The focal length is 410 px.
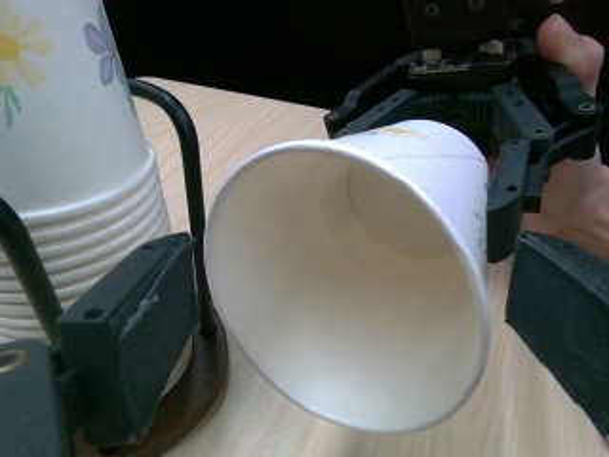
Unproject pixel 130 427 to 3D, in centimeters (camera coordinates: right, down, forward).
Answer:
(-2.9, 3.3, 6.9)

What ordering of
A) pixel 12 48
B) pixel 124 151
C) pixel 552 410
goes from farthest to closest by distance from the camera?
pixel 552 410
pixel 124 151
pixel 12 48

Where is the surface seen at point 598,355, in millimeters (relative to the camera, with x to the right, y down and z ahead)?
(45, 19, 62)

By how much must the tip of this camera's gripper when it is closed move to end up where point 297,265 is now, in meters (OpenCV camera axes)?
(-0.014, 0.004, 0.011)

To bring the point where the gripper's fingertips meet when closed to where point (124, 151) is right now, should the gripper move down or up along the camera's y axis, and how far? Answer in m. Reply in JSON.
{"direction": "up", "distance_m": 0.032}

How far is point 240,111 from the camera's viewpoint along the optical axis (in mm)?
536

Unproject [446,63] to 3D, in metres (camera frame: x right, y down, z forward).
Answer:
(0.068, -0.079, 0.196)

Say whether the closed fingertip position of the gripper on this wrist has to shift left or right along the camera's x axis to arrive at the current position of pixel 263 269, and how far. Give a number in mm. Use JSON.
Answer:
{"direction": "left", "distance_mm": 23}

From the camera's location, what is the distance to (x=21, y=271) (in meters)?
0.108

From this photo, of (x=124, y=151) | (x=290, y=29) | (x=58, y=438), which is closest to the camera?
(x=58, y=438)

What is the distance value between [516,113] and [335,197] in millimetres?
81

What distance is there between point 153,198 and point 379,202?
79mm

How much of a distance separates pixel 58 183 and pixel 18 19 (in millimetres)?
41

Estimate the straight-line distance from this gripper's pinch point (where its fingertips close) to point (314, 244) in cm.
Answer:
1.9

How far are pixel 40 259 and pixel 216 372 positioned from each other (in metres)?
0.098

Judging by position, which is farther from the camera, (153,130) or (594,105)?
(153,130)

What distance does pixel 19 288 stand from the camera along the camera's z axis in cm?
12.6

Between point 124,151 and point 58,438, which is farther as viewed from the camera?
point 124,151

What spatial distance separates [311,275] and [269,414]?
9.5cm

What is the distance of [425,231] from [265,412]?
0.371ft

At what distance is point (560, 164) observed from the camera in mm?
204

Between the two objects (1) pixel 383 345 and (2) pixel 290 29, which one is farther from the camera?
(2) pixel 290 29

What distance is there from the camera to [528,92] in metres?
0.177

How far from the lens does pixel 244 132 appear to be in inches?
18.65

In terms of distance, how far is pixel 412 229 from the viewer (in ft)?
0.460

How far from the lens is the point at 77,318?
0.210ft

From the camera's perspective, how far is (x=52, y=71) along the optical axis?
106mm
